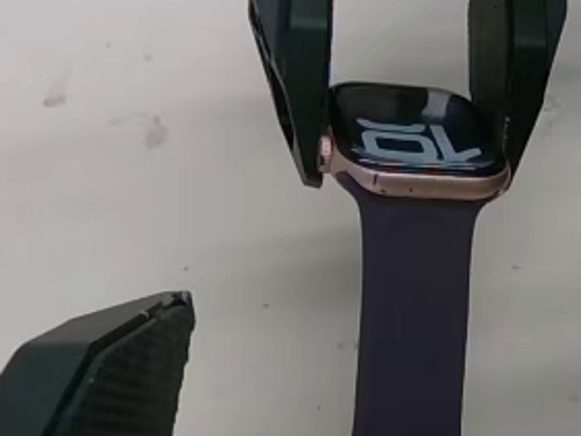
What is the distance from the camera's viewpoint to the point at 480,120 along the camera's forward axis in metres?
0.168

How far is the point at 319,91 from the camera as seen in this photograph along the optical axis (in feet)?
0.513

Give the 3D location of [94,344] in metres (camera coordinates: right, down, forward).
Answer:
(-0.019, 0.012, 0.080)

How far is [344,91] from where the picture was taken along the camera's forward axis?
168mm

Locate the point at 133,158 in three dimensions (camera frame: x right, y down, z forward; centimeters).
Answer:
(-5.7, -2.2, 30.9)

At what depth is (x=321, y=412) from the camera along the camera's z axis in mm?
213

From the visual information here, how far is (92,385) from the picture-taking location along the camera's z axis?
0.074 meters

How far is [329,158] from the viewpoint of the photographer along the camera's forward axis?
15.6 cm

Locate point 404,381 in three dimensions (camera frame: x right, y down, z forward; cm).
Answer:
(2.0, 3.0, 14.6)

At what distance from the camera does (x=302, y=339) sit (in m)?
0.232

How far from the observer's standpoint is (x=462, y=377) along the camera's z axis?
0.146 m

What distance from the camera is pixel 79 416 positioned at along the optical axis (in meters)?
0.071
